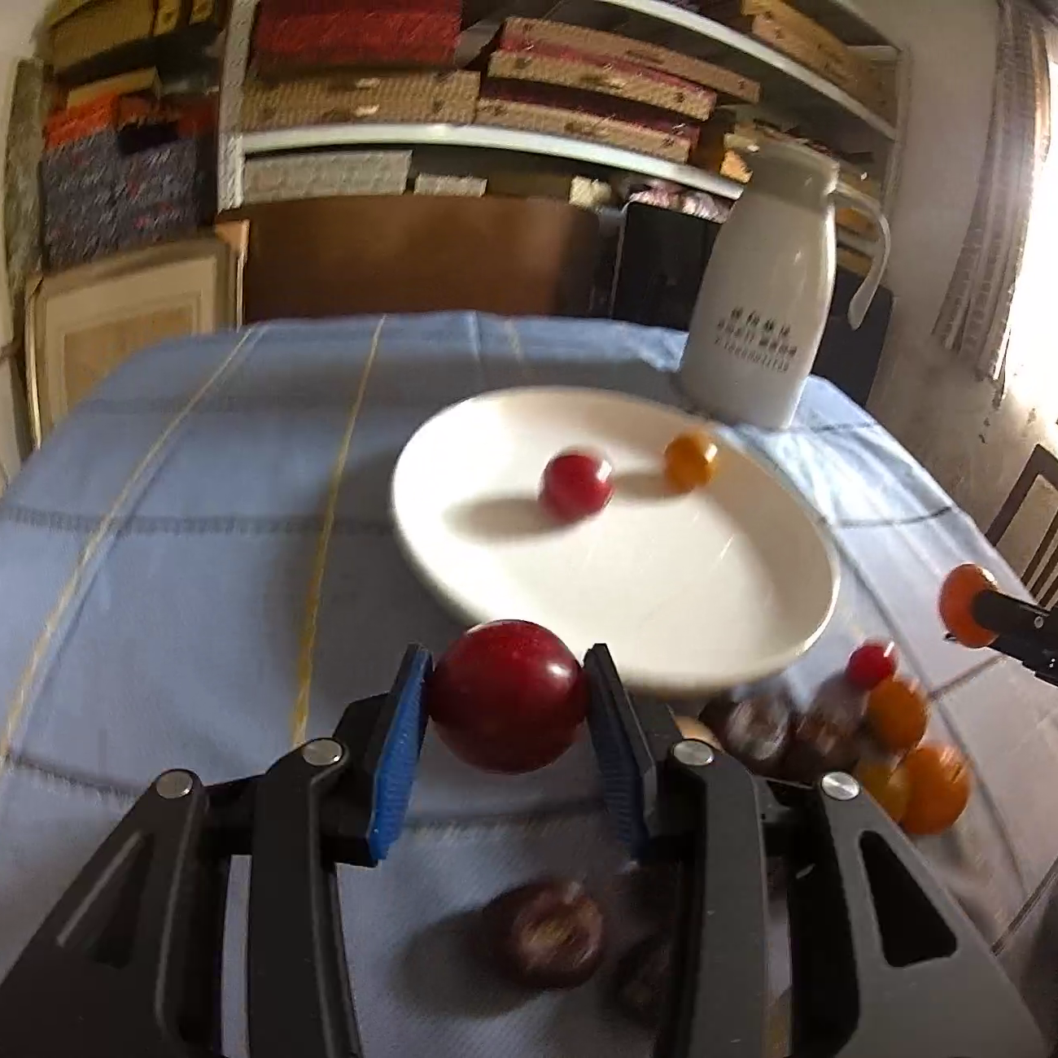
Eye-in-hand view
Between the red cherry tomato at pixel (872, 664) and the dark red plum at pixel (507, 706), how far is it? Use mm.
226 millimetres.
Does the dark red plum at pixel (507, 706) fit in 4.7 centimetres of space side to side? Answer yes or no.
Yes.
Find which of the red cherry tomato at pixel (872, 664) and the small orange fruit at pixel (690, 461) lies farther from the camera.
The small orange fruit.
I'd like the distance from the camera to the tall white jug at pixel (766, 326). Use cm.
39.4 centimetres.
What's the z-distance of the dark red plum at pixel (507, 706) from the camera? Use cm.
10.3 centimetres.
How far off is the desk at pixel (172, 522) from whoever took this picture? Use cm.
25.9 centimetres.
